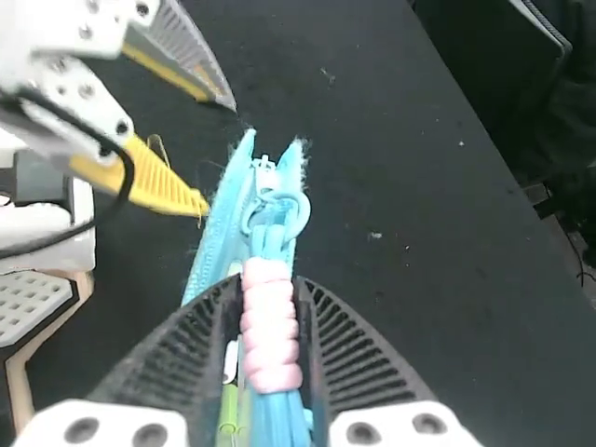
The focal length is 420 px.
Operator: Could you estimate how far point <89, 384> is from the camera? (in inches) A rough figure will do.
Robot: 12 in
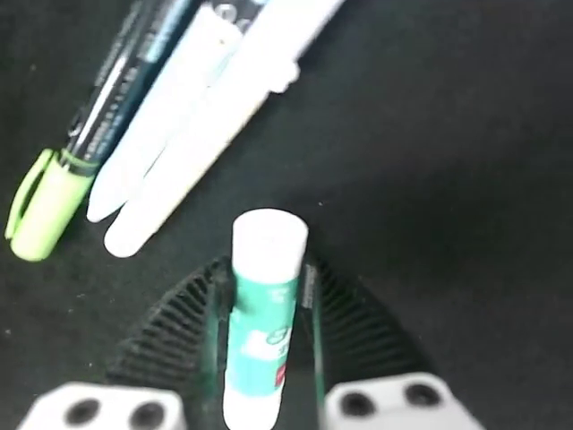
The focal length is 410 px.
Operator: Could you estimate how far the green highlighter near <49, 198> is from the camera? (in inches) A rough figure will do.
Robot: 5 in
